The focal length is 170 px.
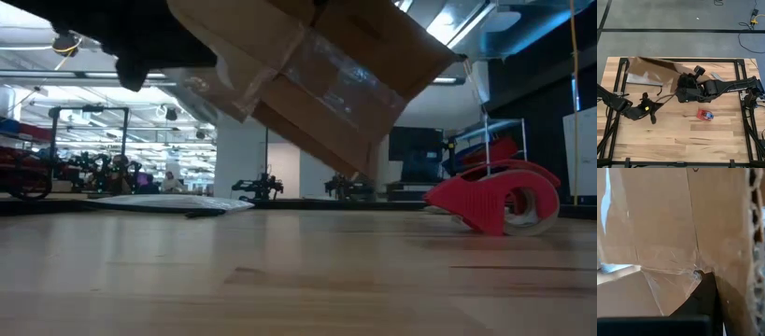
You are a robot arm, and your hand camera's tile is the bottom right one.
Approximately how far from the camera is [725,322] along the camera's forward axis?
3.10 inches

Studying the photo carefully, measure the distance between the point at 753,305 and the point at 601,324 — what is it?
4.5 cm

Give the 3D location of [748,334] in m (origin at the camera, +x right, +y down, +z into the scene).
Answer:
(0.022, 0.027, 0.054)

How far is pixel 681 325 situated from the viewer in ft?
0.113

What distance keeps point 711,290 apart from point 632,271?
0.395 meters

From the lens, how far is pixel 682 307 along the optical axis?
65 mm

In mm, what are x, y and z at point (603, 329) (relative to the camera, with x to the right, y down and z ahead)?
(-15, 16, 36)

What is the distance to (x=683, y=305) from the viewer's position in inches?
2.59

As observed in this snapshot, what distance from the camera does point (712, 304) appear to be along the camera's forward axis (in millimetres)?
65

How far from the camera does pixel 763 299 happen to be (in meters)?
0.055

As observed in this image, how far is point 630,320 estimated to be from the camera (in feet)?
0.117

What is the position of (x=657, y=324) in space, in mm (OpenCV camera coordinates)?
(-5, 14, 35)

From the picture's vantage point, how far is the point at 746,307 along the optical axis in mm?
59

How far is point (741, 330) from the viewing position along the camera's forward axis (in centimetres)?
6.1
